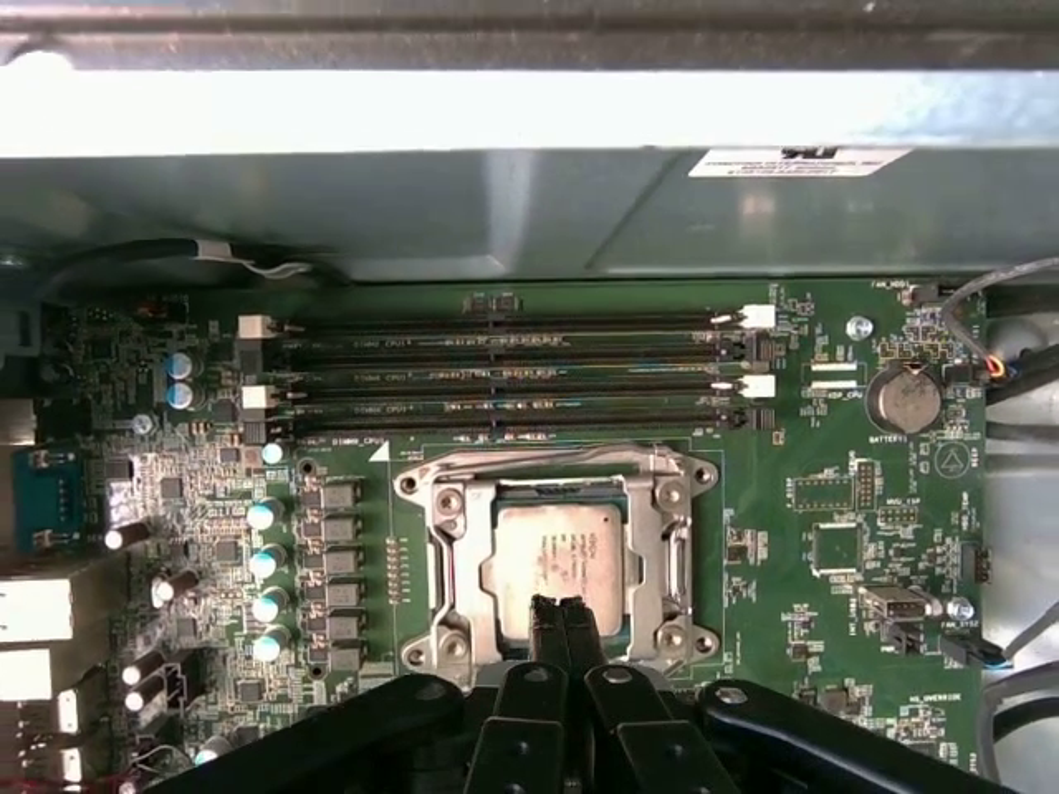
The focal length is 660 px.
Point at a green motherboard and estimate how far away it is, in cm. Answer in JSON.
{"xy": [828, 498], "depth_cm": 21.8}
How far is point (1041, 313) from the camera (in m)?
0.235
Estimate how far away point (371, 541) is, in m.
0.212
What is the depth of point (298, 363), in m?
0.205
